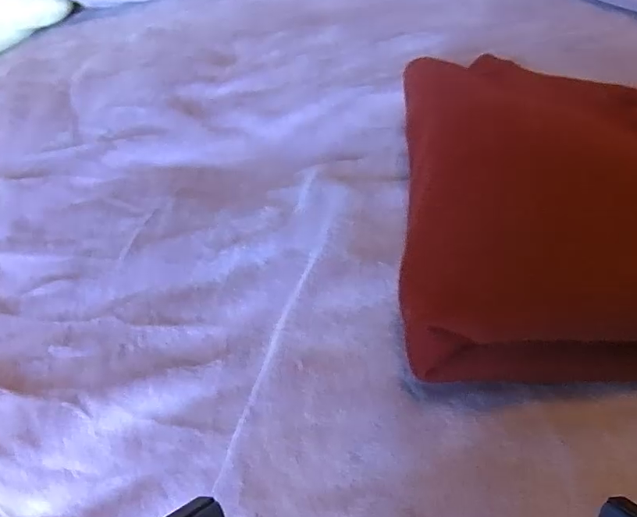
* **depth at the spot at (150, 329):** 0.325 m
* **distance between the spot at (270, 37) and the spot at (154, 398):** 0.427 m
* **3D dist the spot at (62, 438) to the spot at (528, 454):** 0.238 m
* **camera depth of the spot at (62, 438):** 0.285 m
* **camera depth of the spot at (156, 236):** 0.385 m
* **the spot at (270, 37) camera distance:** 0.588 m
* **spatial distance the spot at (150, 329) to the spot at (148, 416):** 0.058 m
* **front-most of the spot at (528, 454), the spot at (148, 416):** The spot at (528, 454)
